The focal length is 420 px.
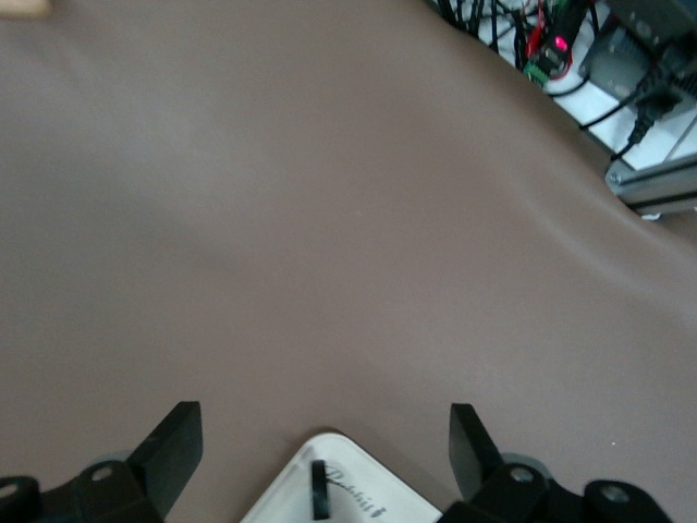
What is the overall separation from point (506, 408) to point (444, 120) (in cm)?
32.6

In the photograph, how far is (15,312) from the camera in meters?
0.418

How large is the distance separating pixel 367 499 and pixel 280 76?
459 mm

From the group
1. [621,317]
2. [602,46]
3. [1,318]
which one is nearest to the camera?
[1,318]

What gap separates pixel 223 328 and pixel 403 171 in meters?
0.254

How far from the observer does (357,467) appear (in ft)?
1.451

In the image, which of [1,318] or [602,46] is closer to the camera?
[1,318]

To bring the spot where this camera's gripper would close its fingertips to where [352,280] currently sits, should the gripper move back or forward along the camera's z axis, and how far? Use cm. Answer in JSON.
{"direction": "forward", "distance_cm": 28.9}

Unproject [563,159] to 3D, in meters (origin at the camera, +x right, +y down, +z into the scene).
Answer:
(0.240, -0.121, 0.476)

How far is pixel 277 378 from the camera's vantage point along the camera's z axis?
0.443m

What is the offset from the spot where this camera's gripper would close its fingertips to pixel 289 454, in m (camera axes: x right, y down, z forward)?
(-0.056, 0.136, 0.278)

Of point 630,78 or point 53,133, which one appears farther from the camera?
point 630,78

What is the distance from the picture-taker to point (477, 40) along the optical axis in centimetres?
47.0

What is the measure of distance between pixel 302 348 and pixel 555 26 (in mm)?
448

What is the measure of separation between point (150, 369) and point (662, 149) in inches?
24.55

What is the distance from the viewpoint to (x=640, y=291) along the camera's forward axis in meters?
0.483

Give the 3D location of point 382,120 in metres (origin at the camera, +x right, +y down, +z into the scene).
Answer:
(0.034, -0.159, 0.459)

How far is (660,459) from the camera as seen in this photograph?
482mm

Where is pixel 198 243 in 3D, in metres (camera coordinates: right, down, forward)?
(-0.159, -0.024, 0.438)

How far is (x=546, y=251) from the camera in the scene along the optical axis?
474 millimetres

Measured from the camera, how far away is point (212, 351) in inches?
17.19

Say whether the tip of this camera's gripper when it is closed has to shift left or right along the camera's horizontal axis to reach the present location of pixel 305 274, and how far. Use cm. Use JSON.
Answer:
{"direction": "left", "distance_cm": 3.9}

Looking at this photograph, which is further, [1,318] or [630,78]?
[630,78]

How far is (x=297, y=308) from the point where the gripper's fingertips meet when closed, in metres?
0.287

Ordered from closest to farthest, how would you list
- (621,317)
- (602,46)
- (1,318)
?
(1,318), (602,46), (621,317)

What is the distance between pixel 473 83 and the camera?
0.469 meters

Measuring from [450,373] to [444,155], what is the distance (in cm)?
23.9
